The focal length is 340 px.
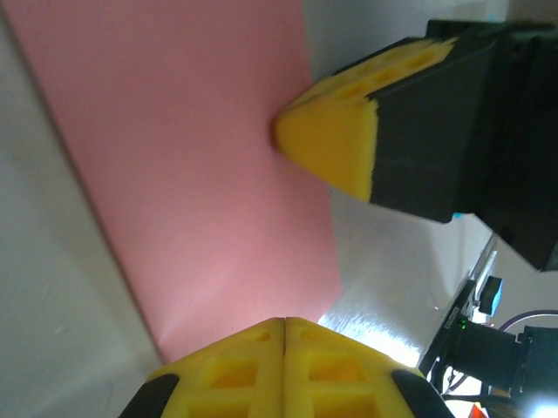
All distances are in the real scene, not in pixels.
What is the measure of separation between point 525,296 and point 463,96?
2.290 feet

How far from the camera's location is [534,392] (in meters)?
0.326

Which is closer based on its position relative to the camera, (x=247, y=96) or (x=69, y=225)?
(x=69, y=225)

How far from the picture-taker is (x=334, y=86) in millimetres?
128

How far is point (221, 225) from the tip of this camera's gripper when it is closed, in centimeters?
4.3

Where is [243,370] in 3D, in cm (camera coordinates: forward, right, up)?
(7.3, -0.8, -3.5)

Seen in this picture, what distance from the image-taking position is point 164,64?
0.094 meters

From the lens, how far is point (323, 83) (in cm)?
13.7

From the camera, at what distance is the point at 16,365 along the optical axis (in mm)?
78

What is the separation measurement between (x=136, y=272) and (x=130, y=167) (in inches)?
1.16

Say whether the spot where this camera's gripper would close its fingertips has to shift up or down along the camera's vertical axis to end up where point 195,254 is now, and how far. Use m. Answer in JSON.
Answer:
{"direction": "up", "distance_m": 0.020}

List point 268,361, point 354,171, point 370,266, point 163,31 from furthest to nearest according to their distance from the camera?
point 370,266 > point 354,171 > point 163,31 > point 268,361

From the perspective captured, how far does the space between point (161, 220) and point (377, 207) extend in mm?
144

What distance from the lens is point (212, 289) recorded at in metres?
0.119

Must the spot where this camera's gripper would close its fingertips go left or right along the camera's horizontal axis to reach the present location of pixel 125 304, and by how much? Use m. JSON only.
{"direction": "left", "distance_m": 0.045}

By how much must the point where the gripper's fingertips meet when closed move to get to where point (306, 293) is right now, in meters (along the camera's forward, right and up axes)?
(0.071, 0.011, -0.006)

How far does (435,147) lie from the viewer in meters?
0.110

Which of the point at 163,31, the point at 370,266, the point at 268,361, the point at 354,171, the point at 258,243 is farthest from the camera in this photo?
the point at 370,266

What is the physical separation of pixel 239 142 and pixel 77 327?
7.3 centimetres

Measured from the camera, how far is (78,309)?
3.39 inches

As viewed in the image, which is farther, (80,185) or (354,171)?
(354,171)

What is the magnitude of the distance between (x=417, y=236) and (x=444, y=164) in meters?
0.177

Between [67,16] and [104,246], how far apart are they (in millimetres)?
54

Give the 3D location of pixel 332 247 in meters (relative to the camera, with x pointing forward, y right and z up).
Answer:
(0.177, 0.027, -0.020)

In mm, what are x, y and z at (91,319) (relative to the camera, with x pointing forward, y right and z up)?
(89, -49, -29)

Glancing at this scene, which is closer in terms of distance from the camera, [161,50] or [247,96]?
[161,50]

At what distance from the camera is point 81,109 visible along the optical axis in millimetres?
80
